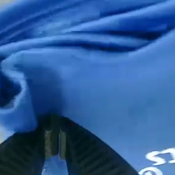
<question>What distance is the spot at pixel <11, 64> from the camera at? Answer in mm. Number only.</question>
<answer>122</answer>
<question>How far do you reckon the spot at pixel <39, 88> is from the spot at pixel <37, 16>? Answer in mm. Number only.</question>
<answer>35</answer>
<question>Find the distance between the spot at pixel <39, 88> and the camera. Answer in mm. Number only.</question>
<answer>130</answer>
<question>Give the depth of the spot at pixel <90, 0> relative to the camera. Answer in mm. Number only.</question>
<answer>110</answer>
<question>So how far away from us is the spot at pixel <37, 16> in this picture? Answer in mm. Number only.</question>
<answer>113</answer>
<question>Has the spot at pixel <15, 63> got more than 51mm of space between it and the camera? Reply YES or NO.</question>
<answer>YES.</answer>
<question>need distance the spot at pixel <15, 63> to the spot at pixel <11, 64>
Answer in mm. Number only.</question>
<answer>2</answer>
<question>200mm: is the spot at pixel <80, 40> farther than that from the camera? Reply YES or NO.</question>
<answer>NO.</answer>
